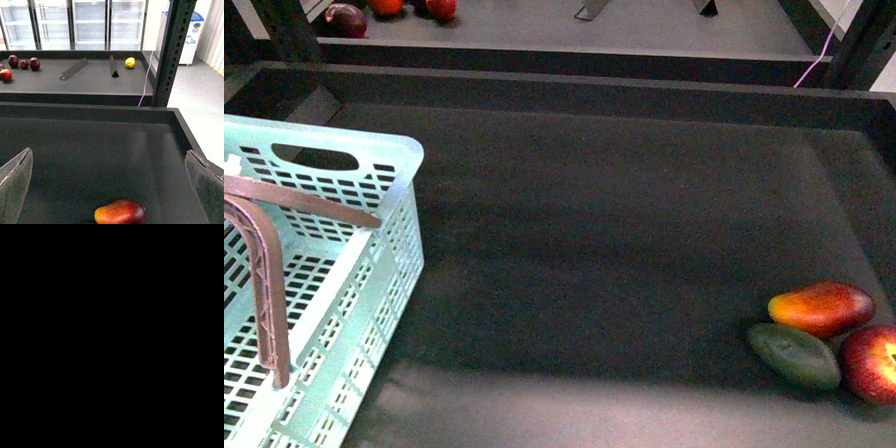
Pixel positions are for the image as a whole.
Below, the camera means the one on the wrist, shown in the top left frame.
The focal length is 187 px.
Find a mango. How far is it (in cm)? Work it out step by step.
Position in the image: (120, 212)
Edge pixels: (95, 211), (145, 211)
Size in the image = 145 − 95 = 50 px
Physical size ≈ 12.1 cm
Depth = focal length × physical size / size in the image = 187 × 12.1 / 50 = 45.3 cm
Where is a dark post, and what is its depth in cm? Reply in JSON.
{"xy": [175, 51], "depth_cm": 65.1}
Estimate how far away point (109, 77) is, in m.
1.19
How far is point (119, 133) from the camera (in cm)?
74.7
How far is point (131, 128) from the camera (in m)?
0.78
